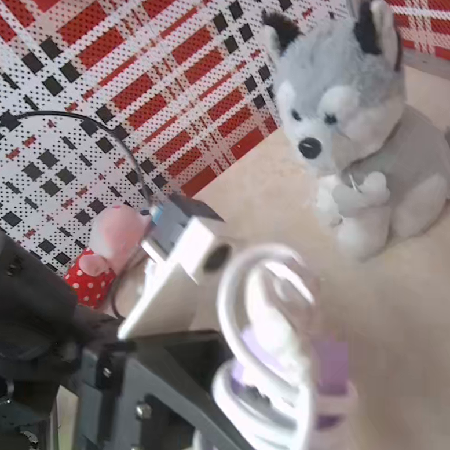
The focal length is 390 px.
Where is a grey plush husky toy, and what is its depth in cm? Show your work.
Pixel: (376, 152)
Edge pixels: (335, 21), (420, 231)
Span in the image = √((420 - 335)² + (231 - 21)²) = 227 px
Real span ≈ 21.7 cm
Distance from the camera = focal length · real span / span in the image = 390 · 21.7 / 227 = 37.3 cm
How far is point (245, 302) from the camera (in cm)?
17.8
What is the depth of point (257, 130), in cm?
74.7
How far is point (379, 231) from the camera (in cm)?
41.9
